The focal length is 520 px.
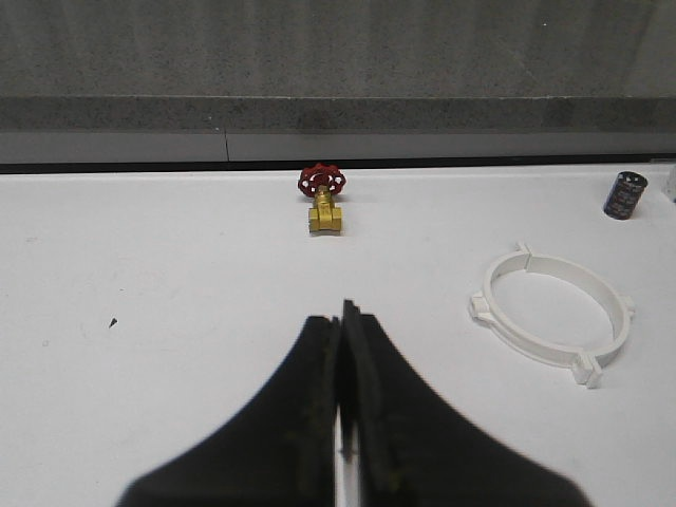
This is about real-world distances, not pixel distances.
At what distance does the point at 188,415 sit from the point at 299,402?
1.073 ft

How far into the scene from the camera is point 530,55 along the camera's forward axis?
0.661 metres

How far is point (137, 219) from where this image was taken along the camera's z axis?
544mm

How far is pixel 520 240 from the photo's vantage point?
0.540 metres

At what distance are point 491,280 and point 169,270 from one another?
30.0 cm

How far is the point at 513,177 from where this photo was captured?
24.68 inches

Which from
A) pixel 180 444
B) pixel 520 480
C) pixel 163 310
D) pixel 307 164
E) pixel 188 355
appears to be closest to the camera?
pixel 520 480

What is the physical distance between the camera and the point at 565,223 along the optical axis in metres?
0.561

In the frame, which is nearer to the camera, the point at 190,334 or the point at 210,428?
the point at 210,428

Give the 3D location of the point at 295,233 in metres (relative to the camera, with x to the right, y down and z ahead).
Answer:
(-0.045, 0.004, 0.536)

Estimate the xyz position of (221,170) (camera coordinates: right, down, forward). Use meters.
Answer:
(-0.141, -0.071, 0.622)

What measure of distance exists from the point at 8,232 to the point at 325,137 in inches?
13.58

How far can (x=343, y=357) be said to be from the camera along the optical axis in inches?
4.61

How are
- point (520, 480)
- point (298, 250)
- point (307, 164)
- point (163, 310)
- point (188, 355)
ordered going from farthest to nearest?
point (307, 164)
point (298, 250)
point (163, 310)
point (188, 355)
point (520, 480)

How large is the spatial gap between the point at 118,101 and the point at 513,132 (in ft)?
1.482

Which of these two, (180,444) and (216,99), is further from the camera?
(216,99)

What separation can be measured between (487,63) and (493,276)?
295 millimetres

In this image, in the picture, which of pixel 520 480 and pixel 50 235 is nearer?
pixel 520 480

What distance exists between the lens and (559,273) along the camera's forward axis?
50.3cm

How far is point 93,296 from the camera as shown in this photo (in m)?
0.459

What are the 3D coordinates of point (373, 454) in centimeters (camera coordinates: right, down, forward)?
(0.5, 3.0, 6.9)

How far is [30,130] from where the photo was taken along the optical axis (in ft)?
1.849

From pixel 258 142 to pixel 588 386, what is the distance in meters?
0.419
